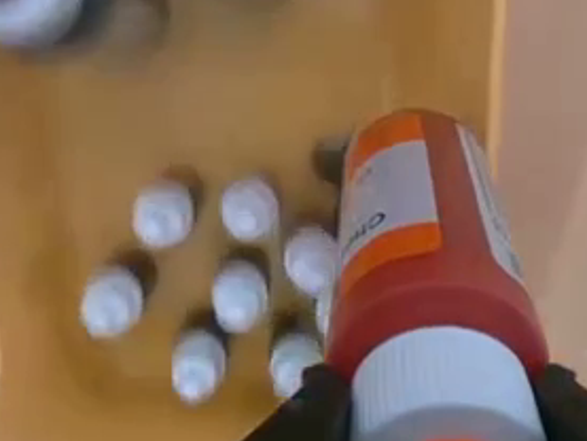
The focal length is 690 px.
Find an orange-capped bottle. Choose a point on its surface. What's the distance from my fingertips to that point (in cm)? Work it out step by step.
Where the fingertips would meet: at (423, 406), depth ≈ 10.9 cm
Orange-capped bottle: at (435, 350), depth ≈ 9.0 cm
Ahead = object depth - fingertip depth = 9.0 - 10.9 = -1.9 cm
Right of the fingertips ≈ 0.0 cm
Down from the fingertips ≈ -1.0 cm
Total distance = √(ahead² + right² + down²) = √((-1.9)² + 0.0² + (-1.0)²) = 2.1 cm
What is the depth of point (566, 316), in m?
0.272
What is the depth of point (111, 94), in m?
0.230
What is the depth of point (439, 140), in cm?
14.3
